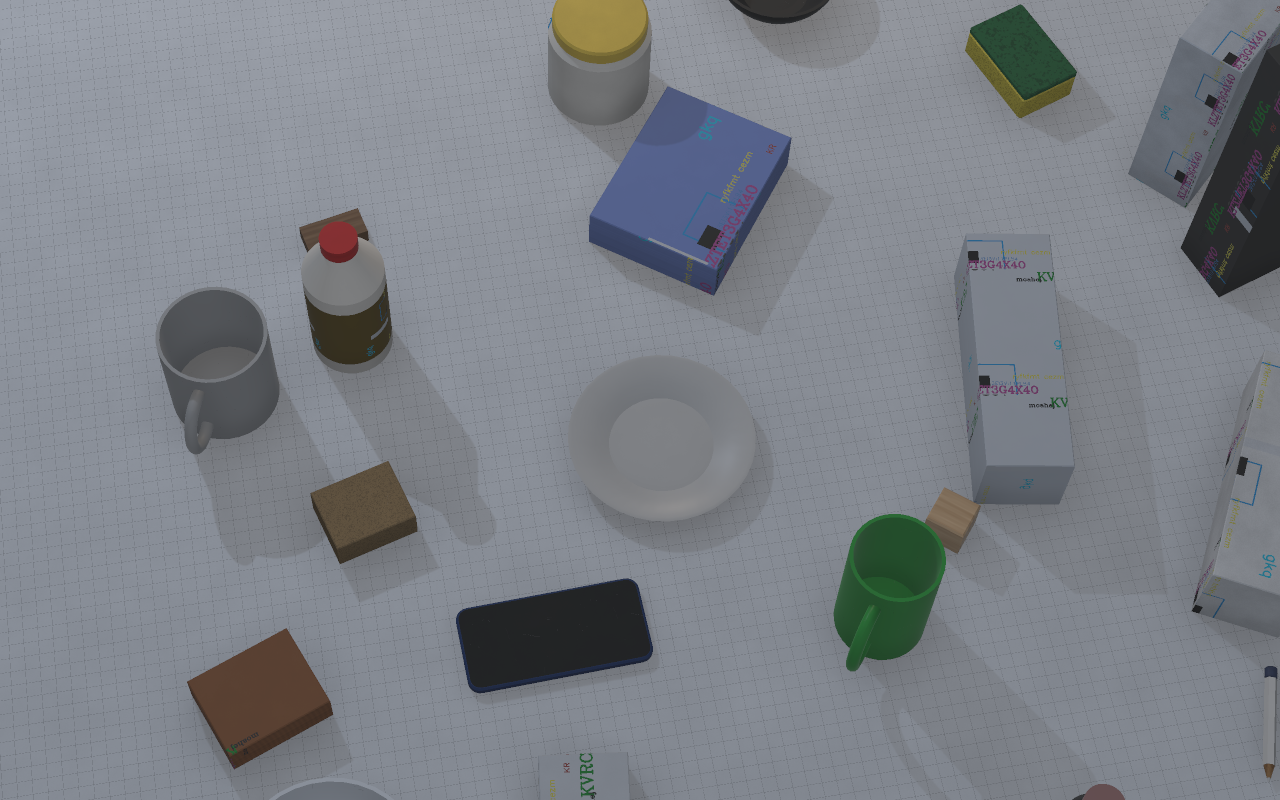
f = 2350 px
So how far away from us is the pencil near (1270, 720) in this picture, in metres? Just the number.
1.81
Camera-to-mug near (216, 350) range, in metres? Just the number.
1.94
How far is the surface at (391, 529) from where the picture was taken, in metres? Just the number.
1.85
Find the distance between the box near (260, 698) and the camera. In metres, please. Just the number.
1.77
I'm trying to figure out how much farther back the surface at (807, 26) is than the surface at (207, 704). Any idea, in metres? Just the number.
0.36
